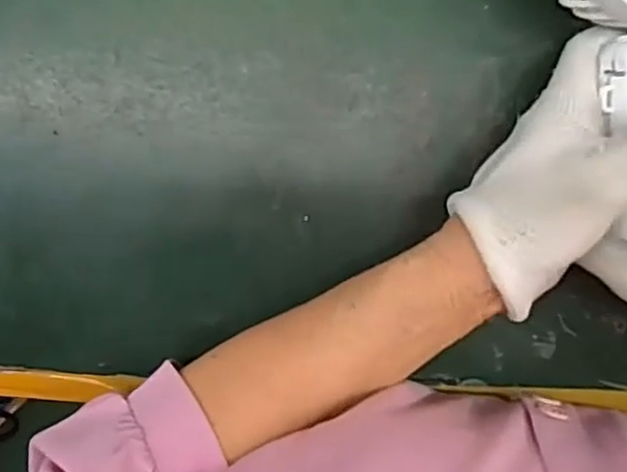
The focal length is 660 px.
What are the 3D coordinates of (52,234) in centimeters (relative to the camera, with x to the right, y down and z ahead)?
(-14.3, -0.1, 33.8)

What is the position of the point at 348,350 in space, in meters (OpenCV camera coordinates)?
(0.012, 0.049, 0.298)

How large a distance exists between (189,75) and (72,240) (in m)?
0.109

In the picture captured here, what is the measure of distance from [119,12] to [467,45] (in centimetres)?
17.5

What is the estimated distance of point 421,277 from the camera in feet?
0.968

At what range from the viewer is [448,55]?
1.121 feet

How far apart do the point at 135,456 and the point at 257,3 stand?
8.80 inches

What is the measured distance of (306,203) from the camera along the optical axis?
34.5cm

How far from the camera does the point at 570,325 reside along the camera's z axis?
36.5 centimetres

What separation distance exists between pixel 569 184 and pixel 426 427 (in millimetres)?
112

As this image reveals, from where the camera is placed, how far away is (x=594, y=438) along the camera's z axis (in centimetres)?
30.4

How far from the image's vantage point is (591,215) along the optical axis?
0.917ft

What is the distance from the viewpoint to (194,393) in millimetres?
303

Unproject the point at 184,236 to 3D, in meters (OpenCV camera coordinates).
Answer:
(-0.070, 0.000, 0.343)

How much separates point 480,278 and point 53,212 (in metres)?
0.213

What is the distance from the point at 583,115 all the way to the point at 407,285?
0.099m

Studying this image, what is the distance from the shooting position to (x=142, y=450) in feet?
0.922

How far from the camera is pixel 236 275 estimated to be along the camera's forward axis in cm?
34.3
